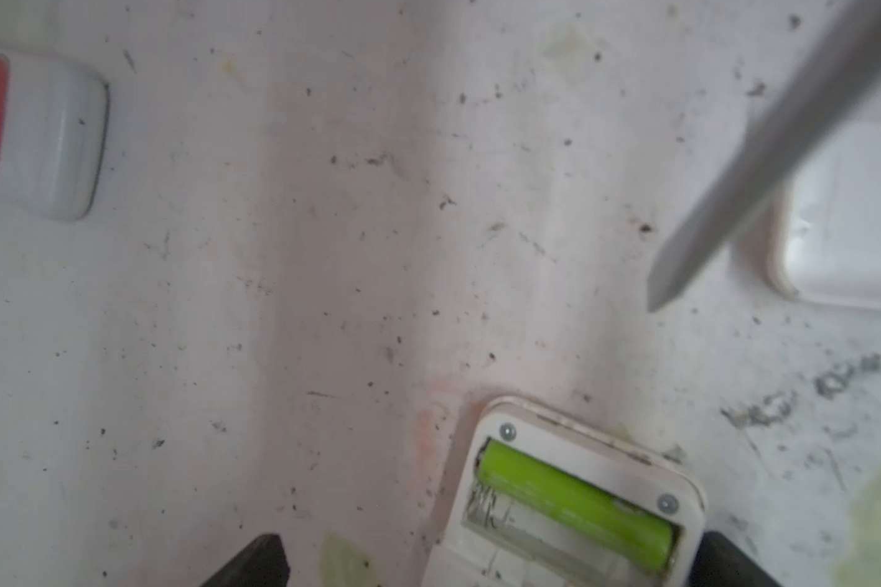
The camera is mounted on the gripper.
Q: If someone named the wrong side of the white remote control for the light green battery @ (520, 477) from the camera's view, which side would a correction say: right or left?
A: Right.
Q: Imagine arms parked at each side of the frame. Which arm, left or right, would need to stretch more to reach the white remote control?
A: Right.
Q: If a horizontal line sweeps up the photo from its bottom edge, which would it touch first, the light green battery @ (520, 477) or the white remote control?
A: The light green battery.
